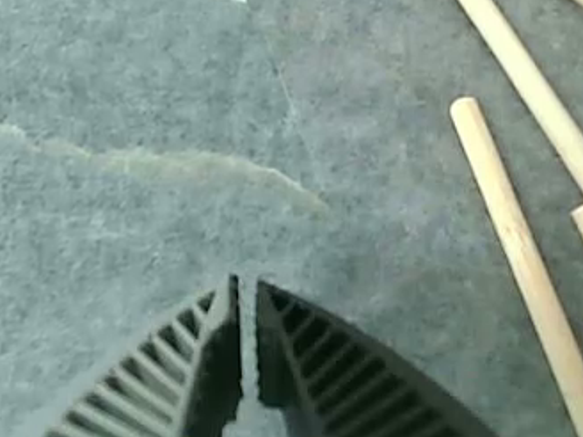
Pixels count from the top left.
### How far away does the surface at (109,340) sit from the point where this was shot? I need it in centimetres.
15.4 cm or so.

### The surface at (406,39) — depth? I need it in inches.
6.2 in from the camera.

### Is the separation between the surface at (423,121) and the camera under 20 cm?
Yep

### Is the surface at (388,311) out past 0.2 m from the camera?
Nope

